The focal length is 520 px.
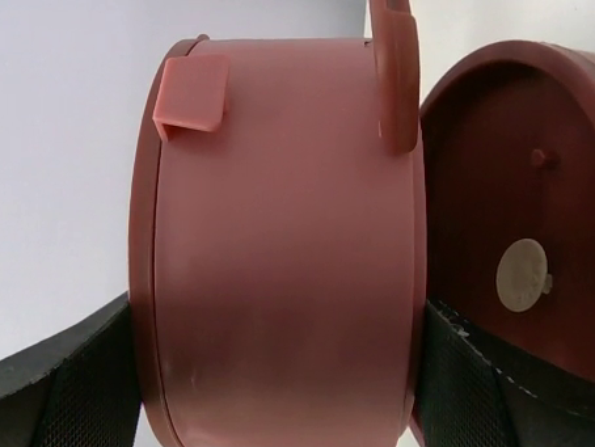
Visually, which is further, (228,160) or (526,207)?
(526,207)

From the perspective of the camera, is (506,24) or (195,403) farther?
(506,24)

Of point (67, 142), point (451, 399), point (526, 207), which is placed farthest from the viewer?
point (67, 142)

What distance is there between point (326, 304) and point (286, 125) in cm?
4.1

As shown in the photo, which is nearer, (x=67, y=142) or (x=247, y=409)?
(x=247, y=409)

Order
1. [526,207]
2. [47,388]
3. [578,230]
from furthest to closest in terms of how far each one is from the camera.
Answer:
[526,207], [578,230], [47,388]

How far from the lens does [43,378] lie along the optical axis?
80 mm

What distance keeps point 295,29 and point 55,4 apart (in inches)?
11.18

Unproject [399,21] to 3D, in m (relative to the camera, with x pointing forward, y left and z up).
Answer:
(0.103, -0.020, 0.041)

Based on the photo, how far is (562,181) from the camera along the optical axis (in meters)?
0.138

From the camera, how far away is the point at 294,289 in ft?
0.364

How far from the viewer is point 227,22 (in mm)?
631

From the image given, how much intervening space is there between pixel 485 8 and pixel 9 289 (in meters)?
0.569

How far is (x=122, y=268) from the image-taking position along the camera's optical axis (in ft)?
2.031

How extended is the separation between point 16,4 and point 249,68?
22.95 inches

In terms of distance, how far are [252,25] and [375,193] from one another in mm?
582

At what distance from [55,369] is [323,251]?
5.6cm

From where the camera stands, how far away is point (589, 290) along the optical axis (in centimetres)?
12.6

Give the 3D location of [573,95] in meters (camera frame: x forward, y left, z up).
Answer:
(0.128, -0.069, 0.032)

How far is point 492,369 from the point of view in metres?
0.090

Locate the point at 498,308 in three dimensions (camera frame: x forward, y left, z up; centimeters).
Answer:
(16.0, -6.3, -2.7)

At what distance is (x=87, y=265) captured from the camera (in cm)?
61.0

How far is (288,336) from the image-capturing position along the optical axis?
4.42 inches
